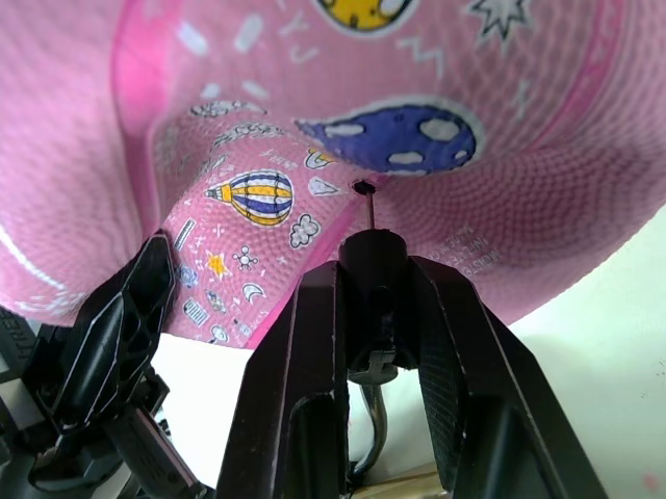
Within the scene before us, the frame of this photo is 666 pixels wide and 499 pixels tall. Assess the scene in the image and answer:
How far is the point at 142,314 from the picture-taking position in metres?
0.137

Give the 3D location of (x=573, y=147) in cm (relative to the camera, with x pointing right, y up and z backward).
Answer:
(4.3, 1.8, -7.2)

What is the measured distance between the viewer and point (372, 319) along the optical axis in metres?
0.086

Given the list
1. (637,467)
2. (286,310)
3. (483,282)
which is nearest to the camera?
(286,310)

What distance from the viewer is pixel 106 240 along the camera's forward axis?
7.1cm

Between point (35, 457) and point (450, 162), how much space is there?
15.4 centimetres

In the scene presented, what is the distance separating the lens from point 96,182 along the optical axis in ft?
0.202

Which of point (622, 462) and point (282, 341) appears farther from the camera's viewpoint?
point (622, 462)

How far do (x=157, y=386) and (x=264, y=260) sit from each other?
0.302 feet

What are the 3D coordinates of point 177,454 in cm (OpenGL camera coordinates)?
(-6.0, -7.9, -15.5)

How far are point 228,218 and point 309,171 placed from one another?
0.033m

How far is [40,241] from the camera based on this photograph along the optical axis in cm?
6.5

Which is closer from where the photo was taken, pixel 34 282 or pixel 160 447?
pixel 34 282

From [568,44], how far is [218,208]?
0.337 feet

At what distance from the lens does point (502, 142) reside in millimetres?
65

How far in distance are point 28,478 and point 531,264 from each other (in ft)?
0.542

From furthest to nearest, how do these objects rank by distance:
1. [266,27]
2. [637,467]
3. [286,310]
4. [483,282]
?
[637,467] > [483,282] > [286,310] > [266,27]

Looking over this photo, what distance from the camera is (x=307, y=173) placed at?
117 millimetres

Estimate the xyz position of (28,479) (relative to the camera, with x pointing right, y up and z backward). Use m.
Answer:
(-0.098, -0.075, -0.129)

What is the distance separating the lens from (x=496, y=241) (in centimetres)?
10.3

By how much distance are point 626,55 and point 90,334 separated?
5.82 inches

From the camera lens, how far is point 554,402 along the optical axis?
0.196 feet
